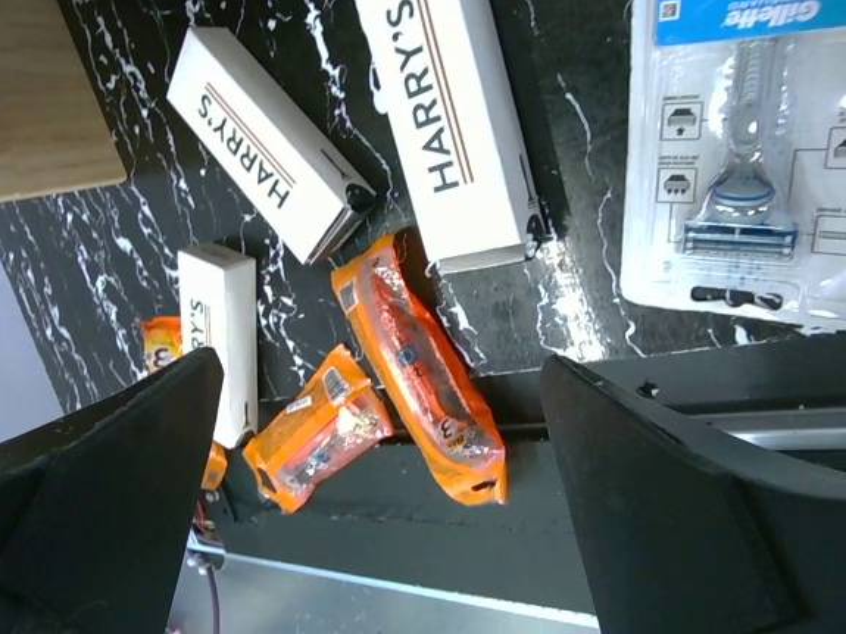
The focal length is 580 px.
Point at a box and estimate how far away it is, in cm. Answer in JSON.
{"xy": [289, 169], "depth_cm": 35.7}
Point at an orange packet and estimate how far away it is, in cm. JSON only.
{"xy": [445, 414], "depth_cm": 35.0}
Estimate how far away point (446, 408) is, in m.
0.35
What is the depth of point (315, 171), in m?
0.35
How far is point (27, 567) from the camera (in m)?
0.07
